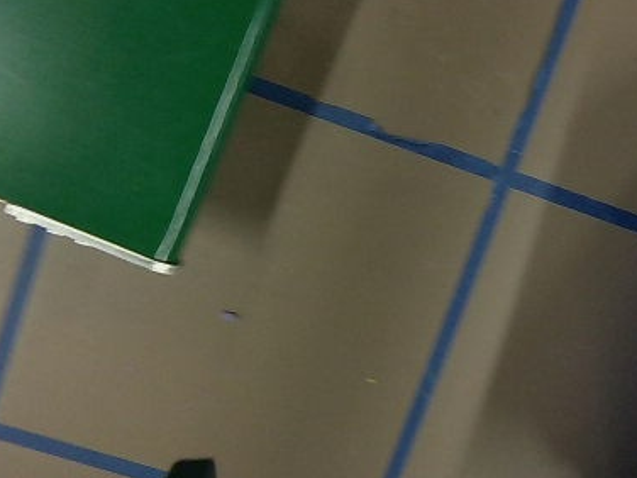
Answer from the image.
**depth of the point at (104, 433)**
~48.4 cm

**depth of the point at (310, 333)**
~46.8 cm

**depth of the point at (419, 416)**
~48.0 cm

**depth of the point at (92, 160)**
~37.9 cm

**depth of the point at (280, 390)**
~47.7 cm

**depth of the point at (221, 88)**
~37.0 cm

